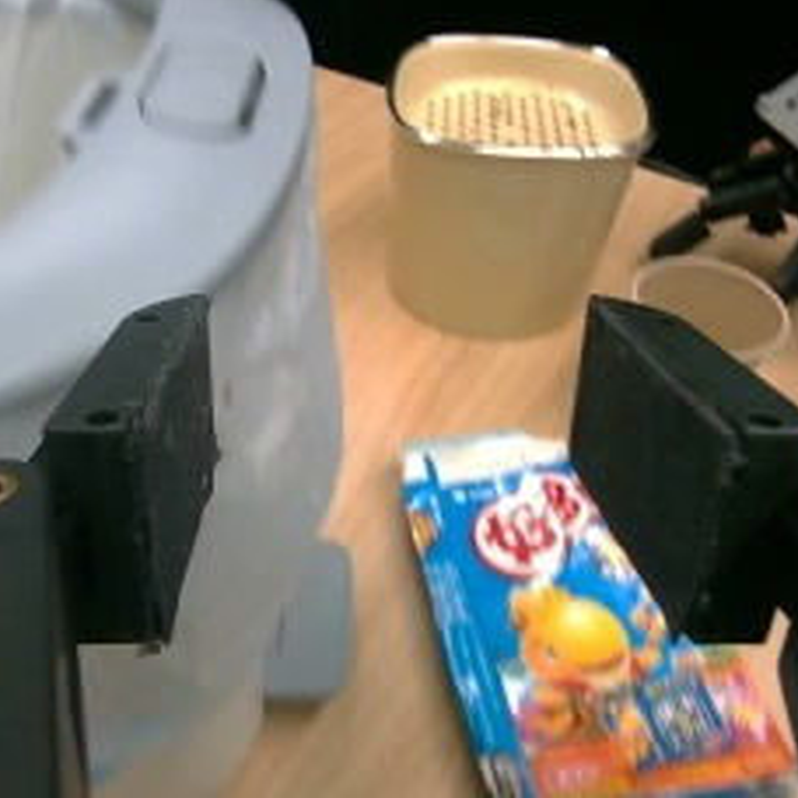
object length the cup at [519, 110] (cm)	18.4
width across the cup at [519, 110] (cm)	12.3
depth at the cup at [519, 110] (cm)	46.1
